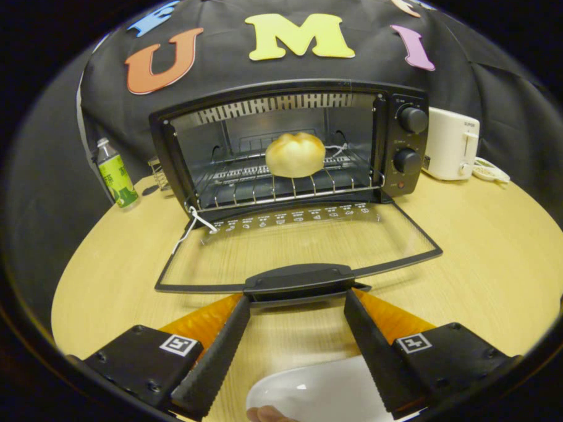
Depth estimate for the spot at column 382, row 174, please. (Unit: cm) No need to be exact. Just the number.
23
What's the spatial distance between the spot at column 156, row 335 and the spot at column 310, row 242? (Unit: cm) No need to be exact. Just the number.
19
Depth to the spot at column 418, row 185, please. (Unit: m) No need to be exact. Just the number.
0.31
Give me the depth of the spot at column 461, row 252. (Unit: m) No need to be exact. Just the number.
0.17
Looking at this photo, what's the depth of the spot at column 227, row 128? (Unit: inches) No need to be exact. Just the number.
15
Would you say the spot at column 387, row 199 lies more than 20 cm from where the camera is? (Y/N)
Y
